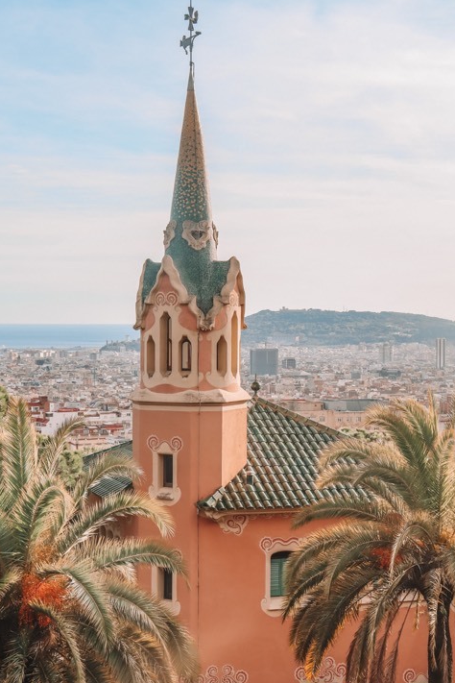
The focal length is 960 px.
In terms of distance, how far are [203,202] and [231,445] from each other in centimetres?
445

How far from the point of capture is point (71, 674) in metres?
10.6

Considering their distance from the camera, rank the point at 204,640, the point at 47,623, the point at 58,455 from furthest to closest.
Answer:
the point at 204,640 → the point at 58,455 → the point at 47,623

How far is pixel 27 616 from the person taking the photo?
10726 millimetres

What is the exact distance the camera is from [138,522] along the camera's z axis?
665 inches

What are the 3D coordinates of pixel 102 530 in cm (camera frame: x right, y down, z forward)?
(-258, 389, 1984)

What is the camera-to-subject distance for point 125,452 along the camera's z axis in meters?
19.4

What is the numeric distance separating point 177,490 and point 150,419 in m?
1.34

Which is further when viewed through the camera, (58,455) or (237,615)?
(237,615)

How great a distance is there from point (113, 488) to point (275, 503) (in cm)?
364

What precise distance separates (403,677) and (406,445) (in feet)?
19.2

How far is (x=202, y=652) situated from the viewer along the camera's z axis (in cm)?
1621

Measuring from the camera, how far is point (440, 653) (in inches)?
506

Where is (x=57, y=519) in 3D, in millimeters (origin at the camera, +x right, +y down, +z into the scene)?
(-2028, 2115, 11495)

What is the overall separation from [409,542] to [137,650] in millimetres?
3924

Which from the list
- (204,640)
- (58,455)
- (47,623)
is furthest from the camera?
(204,640)

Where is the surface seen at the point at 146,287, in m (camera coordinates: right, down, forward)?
(-1.46, -0.97, 17.31)

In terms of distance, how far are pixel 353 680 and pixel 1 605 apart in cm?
474

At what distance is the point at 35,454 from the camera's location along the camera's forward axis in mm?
12283

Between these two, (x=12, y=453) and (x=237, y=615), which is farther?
(x=237, y=615)

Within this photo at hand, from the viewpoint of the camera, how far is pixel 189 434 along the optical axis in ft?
54.5

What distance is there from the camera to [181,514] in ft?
53.9

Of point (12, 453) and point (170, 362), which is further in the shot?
point (170, 362)
